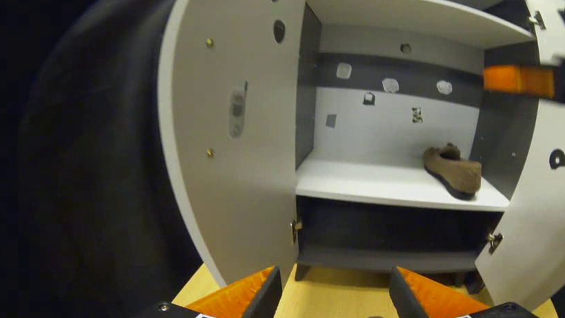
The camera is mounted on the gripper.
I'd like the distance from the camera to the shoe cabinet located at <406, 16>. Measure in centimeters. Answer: ~32.7 cm
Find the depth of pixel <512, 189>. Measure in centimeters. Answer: ~25.0 cm
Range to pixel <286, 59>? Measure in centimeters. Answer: ~28.4 cm
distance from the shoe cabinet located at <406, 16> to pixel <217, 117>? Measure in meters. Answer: ~0.464 m
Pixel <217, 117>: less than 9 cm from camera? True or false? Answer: false
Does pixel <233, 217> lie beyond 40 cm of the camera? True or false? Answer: false
